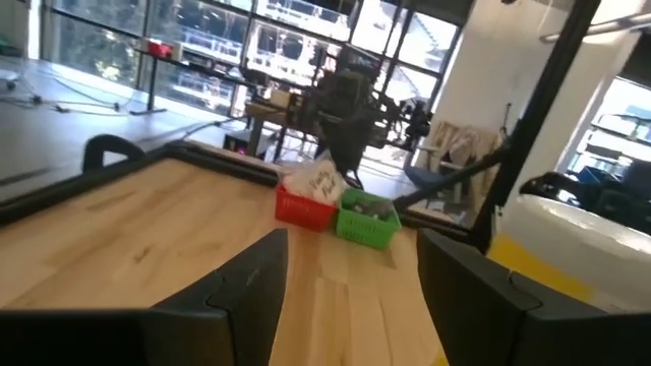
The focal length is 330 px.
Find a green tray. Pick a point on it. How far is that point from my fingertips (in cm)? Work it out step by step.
Where the fingertips would meet: at (358, 243), depth ≈ 11.0 cm
Green tray: at (362, 229), depth ≈ 58.1 cm
Ahead = object depth - fingertip depth = 58.1 - 11.0 = 47.1 cm
Right of the fingertips ≈ 5.1 cm
Down from the fingertips ≈ 5.7 cm
Total distance = √(ahead² + right² + down²) = √(47.1² + 5.1² + 5.7²) = 47.7 cm
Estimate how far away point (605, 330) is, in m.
0.044
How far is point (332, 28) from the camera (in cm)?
421.1
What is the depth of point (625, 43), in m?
3.580
